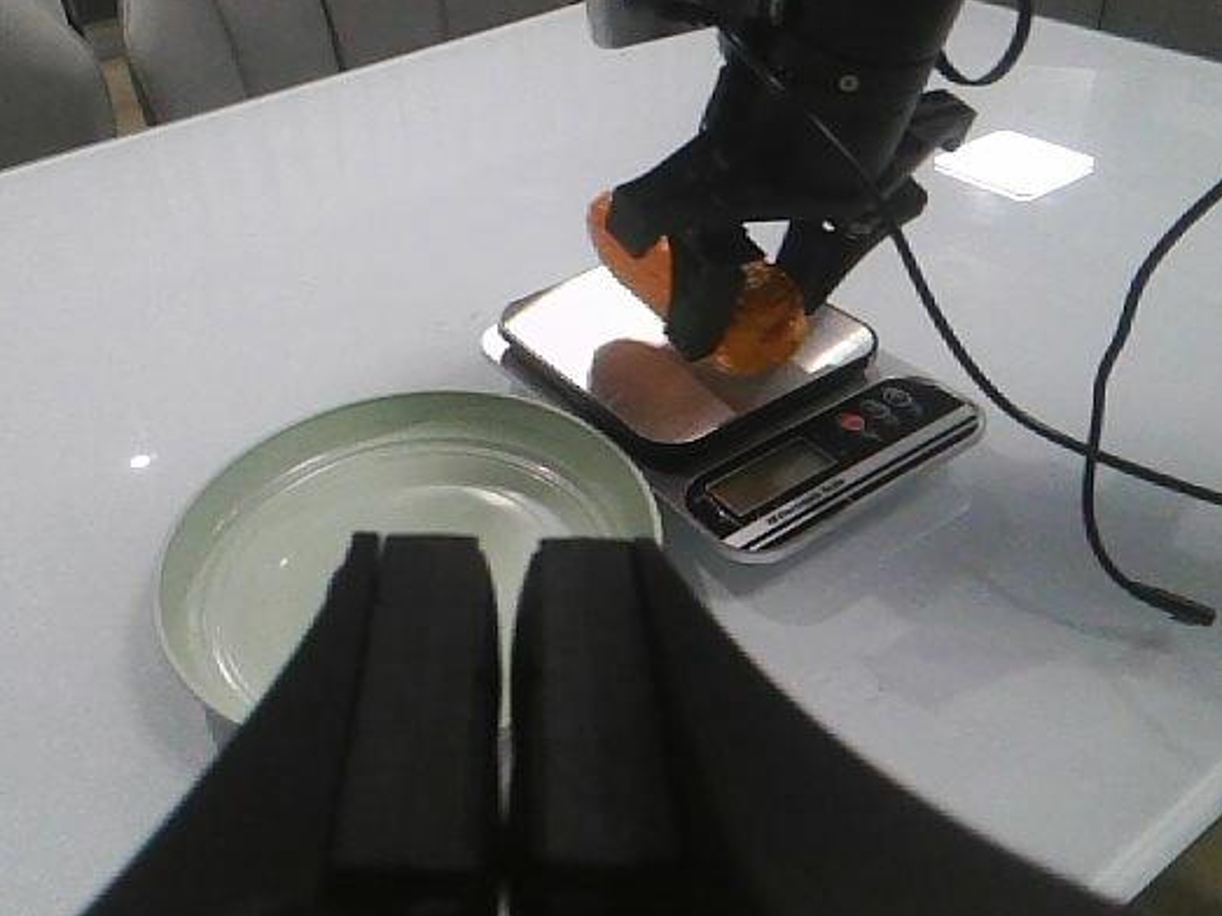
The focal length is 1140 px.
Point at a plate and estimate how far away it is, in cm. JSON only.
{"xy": [512, 473], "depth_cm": 50.8}
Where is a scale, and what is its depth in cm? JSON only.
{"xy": [772, 459], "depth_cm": 48.1}
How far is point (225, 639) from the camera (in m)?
0.433
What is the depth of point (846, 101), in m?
0.376
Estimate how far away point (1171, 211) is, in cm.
67.4
